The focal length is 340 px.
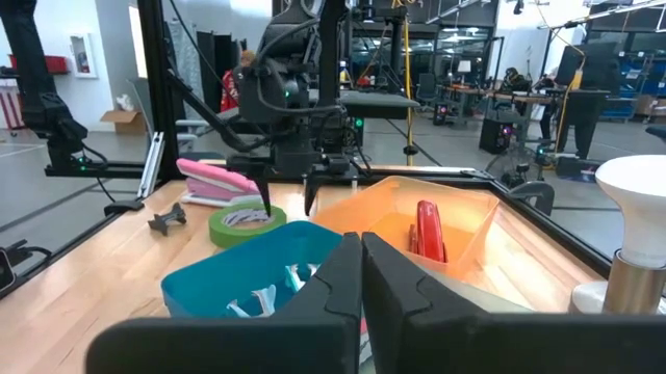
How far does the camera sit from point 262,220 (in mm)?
540

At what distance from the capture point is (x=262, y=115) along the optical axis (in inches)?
15.87

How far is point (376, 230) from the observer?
562mm

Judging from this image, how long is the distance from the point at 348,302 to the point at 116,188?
2.914ft

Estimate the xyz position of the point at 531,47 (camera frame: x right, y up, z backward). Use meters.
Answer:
(2.494, 1.765, -4.145)

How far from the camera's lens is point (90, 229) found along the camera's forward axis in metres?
0.52

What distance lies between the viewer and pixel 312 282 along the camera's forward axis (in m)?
0.07

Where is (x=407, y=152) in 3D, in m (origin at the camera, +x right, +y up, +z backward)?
(0.312, 0.151, -1.365)

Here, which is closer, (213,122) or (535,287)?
(535,287)

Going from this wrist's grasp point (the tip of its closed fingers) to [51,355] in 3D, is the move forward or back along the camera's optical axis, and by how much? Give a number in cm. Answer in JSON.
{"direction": "forward", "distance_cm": 18.7}

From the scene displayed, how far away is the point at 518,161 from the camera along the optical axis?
2908mm

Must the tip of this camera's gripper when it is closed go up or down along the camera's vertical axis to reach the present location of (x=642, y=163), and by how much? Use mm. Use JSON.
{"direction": "up", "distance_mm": 43}

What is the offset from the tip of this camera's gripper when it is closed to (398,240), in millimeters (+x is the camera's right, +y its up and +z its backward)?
(96, -62, -419)

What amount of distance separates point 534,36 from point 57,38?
17.915 ft

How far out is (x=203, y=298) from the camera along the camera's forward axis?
33.3 centimetres

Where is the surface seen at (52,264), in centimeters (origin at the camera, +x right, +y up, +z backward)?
(-35.7, -9.7, -43.0)

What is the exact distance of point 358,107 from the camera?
1.17 m

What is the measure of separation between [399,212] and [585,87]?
3.85m

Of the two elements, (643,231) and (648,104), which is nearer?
(643,231)

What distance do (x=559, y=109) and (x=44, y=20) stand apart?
541.3cm

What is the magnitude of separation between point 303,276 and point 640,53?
568.7cm

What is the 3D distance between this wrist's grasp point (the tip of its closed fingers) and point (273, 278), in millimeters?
313

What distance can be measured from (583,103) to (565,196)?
966 mm

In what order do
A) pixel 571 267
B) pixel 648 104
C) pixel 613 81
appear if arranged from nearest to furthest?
1. pixel 571 267
2. pixel 613 81
3. pixel 648 104

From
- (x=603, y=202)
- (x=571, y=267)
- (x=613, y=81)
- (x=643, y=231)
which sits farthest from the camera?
(x=613, y=81)

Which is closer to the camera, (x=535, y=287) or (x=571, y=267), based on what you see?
(x=535, y=287)

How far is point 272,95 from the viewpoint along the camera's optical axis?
400 mm
